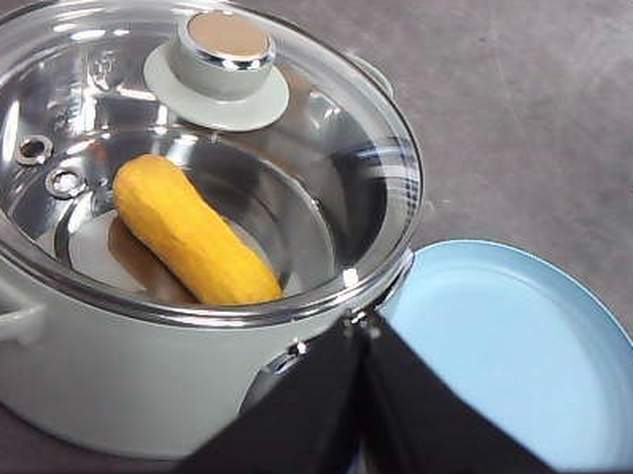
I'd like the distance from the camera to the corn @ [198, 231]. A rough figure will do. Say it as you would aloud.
thirty-eight centimetres
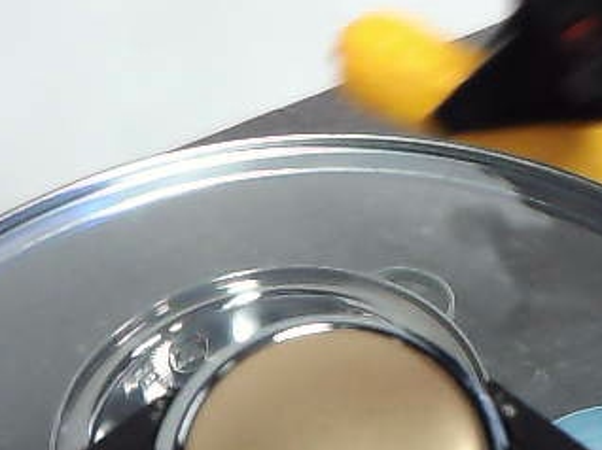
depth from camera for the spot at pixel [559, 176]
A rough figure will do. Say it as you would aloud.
twenty-three centimetres
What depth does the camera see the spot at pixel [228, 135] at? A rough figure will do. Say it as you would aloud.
ninety-eight centimetres
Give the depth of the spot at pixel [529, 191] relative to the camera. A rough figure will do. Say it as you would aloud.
twenty-four centimetres
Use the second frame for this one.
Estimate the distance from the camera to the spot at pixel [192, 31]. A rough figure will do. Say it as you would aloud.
ninety-one centimetres
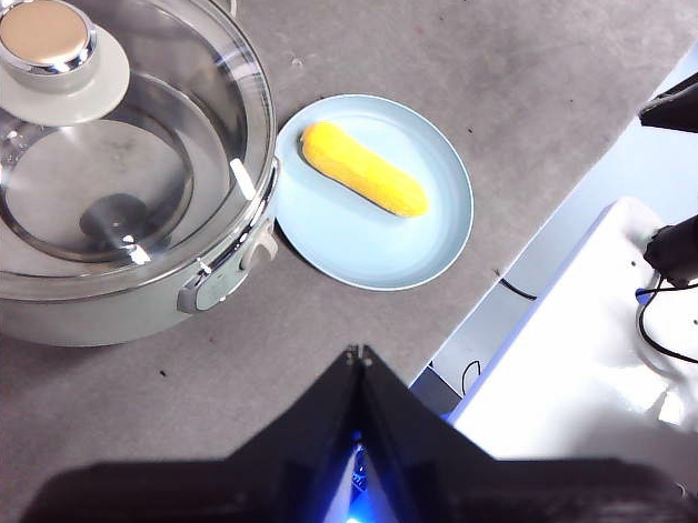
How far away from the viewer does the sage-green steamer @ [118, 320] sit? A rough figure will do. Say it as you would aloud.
thirty-one centimetres
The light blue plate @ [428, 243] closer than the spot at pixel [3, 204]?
nope
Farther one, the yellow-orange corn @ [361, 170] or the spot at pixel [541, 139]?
the spot at pixel [541, 139]
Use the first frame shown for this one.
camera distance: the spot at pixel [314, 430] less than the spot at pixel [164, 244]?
yep
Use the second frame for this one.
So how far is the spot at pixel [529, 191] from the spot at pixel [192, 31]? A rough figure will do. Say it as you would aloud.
seventy-two centimetres
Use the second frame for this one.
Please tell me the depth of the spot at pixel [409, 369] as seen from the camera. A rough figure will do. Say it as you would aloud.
ten centimetres
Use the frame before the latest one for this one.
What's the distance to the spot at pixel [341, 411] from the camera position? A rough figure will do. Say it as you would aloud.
ten centimetres
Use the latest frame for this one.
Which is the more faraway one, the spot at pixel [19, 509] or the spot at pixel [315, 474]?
the spot at pixel [19, 509]
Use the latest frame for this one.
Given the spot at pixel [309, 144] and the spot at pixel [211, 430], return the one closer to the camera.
the spot at pixel [211, 430]
